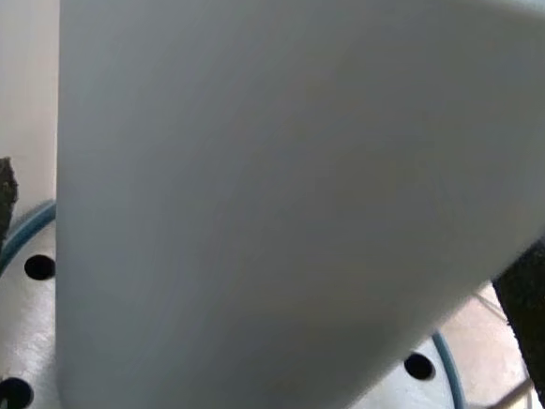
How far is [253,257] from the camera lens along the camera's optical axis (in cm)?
6.1

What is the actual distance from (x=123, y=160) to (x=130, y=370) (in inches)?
1.44

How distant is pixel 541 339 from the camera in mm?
102

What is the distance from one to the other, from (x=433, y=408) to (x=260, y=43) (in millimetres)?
130

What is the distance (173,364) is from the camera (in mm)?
78

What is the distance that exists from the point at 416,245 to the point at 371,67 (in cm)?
2.1

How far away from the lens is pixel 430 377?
6.27 inches

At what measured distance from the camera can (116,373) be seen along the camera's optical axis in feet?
0.280

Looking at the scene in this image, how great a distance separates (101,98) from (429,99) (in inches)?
1.17

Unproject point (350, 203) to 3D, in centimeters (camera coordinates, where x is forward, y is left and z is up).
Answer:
(5.4, -0.6, 0.0)

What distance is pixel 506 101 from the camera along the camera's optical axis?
0.154 feet

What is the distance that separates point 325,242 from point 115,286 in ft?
0.093

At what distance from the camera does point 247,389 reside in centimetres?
8.1

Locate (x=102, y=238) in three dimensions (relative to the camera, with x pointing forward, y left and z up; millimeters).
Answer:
(69, 20, -4)

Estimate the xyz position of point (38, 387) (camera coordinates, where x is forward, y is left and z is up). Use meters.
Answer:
(0.123, 0.049, -0.039)

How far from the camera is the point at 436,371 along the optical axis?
0.161 metres

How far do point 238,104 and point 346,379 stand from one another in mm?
49

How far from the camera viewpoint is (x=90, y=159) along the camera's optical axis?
0.208ft
